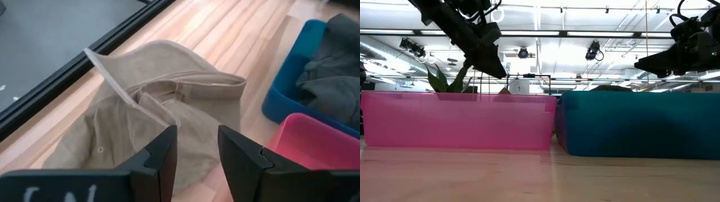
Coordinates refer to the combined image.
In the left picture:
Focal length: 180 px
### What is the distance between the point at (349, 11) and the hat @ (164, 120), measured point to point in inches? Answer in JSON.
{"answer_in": 20.4}

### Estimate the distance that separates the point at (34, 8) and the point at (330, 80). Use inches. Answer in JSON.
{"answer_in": 108.6}

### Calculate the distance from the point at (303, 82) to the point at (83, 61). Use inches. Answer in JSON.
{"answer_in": 13.9}

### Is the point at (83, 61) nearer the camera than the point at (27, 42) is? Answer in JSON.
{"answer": true}

